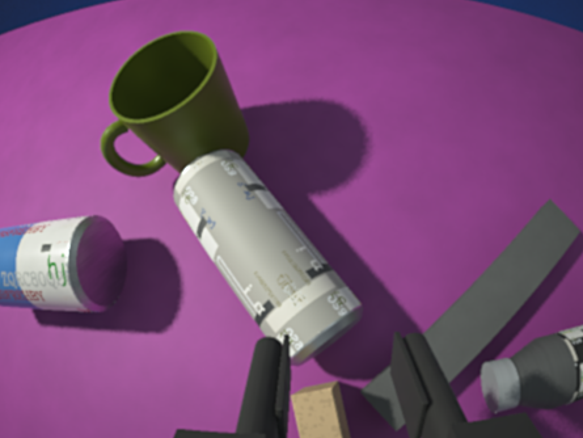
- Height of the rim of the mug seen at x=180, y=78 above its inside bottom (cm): 8.1 cm
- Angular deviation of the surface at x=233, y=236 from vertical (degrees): 77 degrees
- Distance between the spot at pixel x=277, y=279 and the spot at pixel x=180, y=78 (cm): 17.0 cm
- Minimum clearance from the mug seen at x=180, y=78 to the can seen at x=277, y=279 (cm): 0.6 cm
